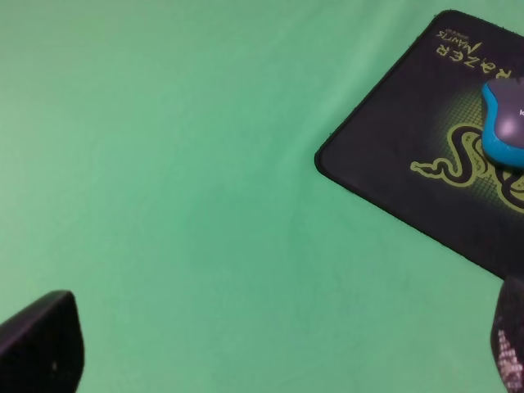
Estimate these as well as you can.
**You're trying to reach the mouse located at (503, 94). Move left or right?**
Hmm, right.

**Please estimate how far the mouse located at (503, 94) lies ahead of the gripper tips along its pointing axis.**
12.4 inches along the approach axis.

